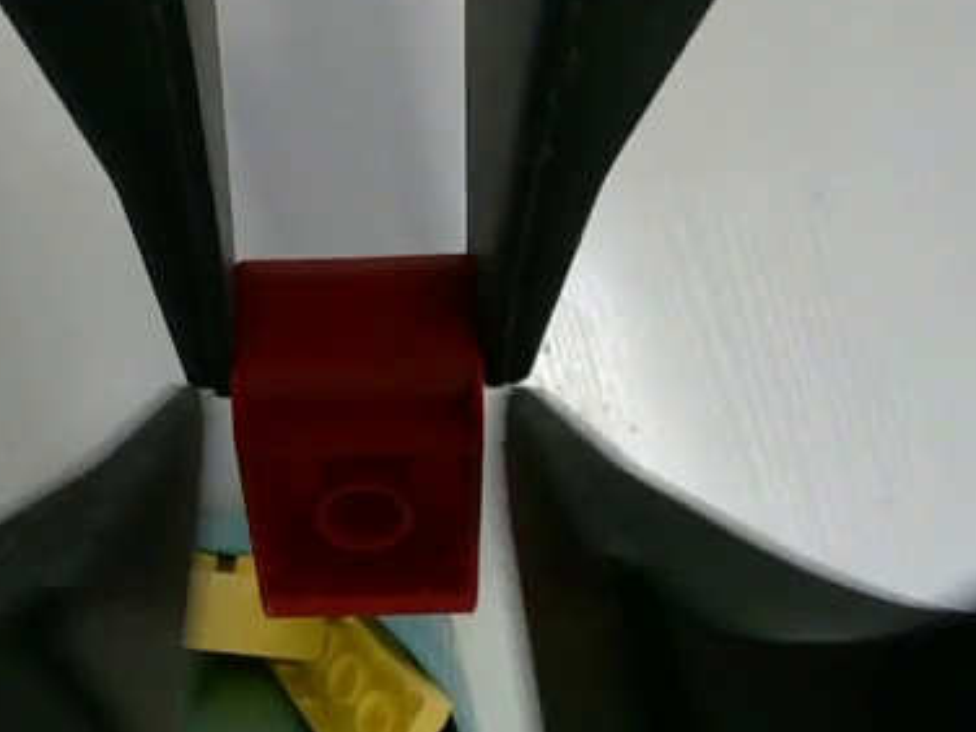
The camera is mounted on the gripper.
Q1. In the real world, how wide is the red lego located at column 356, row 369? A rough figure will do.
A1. To grasp the red lego located at column 356, row 369, the gripper must open about 3 cm.

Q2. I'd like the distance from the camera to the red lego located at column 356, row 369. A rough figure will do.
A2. The camera sees the red lego located at column 356, row 369 at a depth of 13 cm.

